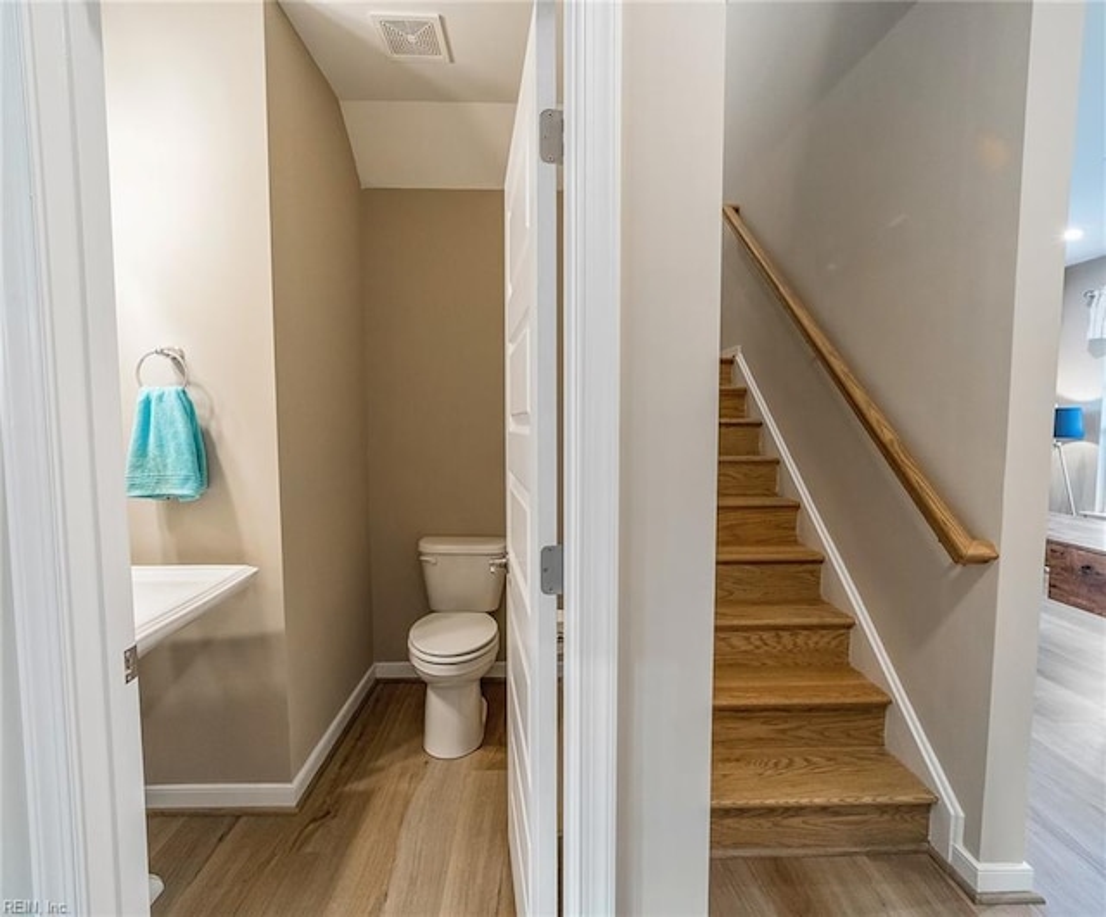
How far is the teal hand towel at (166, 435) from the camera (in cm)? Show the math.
Endpoints: (166, 385), (166, 499)
Actual span ≈ 34.6 cm
Apparent span = 499 − 385 = 114 px
Focal length ≈ 540 px
Depth = focal length × actual span / apparent span = 540 × 34.6 / 114 = 163.9 cm
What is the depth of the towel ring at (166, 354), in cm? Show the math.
Endpoints: (135, 369), (186, 369)
Actual span ≈ 16.3 cm
Apparent span = 186 − 135 = 51 px
Depth = focal length × actual span / apparent span = 540 × 16.3 / 51 = 172.6 cm
